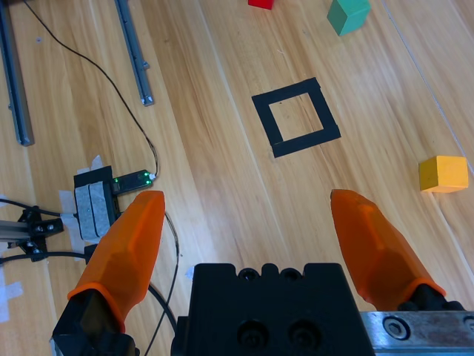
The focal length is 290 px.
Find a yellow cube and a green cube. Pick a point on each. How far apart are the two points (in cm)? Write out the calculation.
Yellow cube: at (443, 173), depth ≈ 36.4 cm
Green cube: at (348, 14), depth ≈ 41.6 cm
Difference in the image plane ≈ 25.3 cm
Depth difference = 41.6 - 36.4 = 5.2 cm
Distance = sqrt(difference in the image plane^2 + depth difference^2) = sqrt(25.3^2 + 5.2^2) = 25.8 cm
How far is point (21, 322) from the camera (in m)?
0.376
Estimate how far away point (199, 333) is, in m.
0.065
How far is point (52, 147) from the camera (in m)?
0.426
